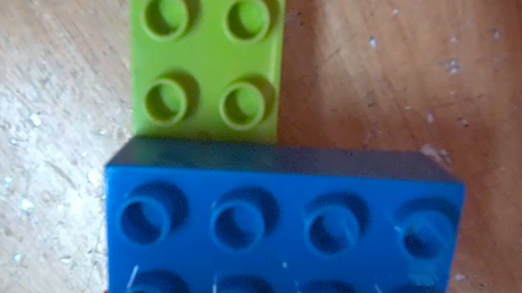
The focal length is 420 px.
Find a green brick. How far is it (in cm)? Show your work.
Position in the image: (208, 23)
Endpoints: (132, 54), (280, 60)
Span in the image = √((280 - 132)² + (60 - 54)²) = 148 px
Physical span ≈ 3.1 cm
Depth = focal length × physical span / span in the image = 420 × 3.1 / 148 = 8.8 cm
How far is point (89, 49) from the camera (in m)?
0.108
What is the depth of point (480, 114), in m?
0.110
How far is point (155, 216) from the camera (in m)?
0.074
